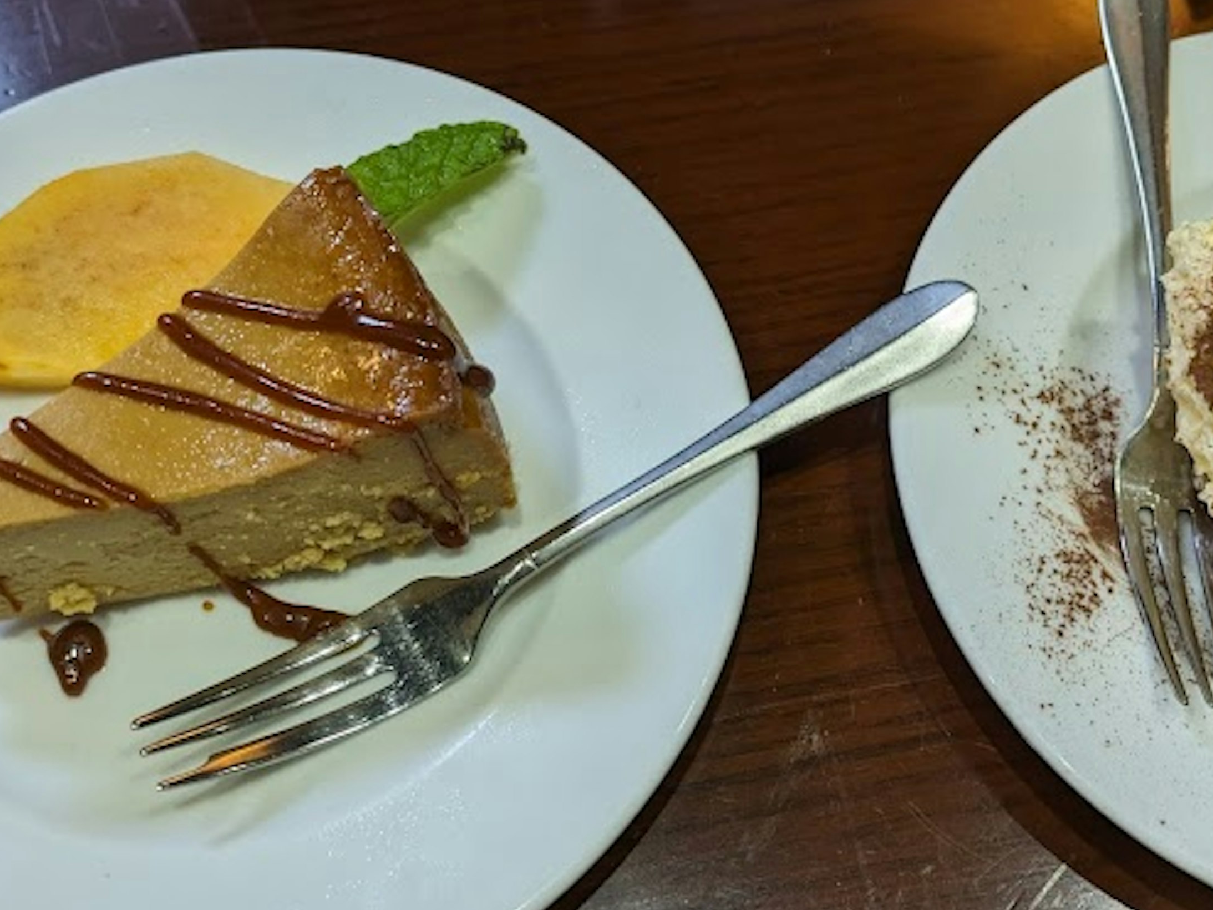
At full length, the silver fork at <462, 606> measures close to seven inches.
